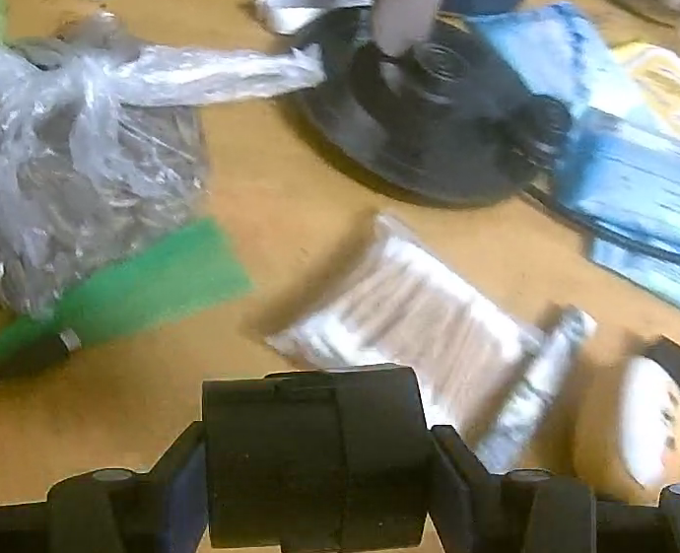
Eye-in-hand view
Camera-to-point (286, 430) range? 13.0 cm
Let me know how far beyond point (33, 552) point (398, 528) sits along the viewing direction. 4.6 cm
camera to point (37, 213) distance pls 27.3 cm
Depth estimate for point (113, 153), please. 29.8 cm
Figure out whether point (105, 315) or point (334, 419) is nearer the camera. point (334, 419)
